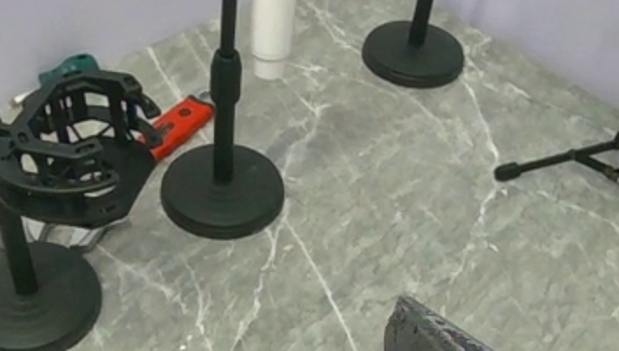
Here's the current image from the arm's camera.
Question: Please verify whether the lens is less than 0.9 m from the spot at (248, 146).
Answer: Yes.

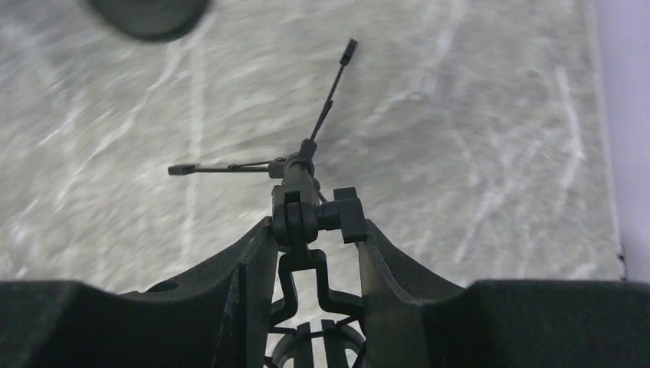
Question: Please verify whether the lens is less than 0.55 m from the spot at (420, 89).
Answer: Yes.

